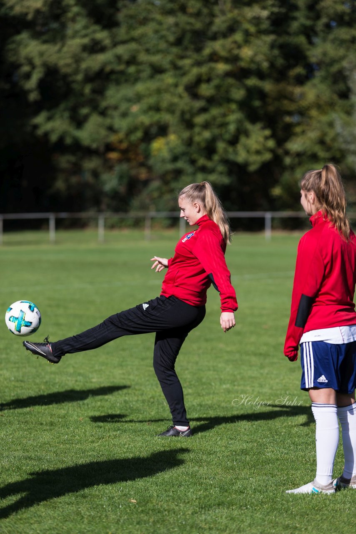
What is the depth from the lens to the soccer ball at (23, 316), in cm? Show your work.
Opposite edges: (4, 318), (41, 318)
True size parallel to the image plane ≈ 28.9 cm
Apparent size = 41 - 4 = 37 px
Focal length ≈ 1420 px
Depth = focal length * true size / apparent size = 1420 * 28.9 / 37 = 1109.1 cm
